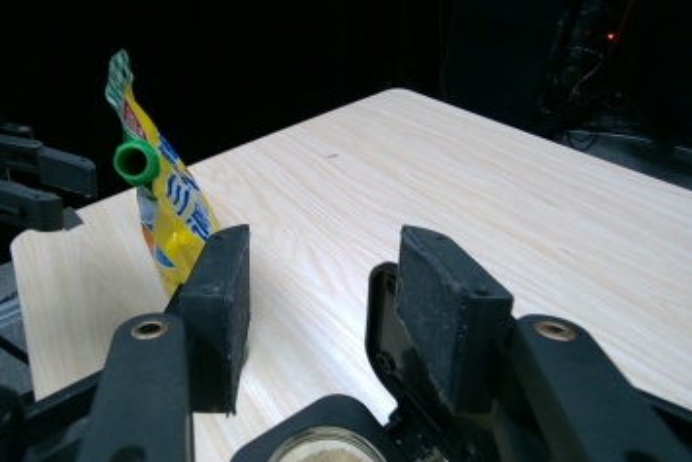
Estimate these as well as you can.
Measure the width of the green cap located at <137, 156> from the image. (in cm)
2.1
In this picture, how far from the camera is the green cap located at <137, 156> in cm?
20.1
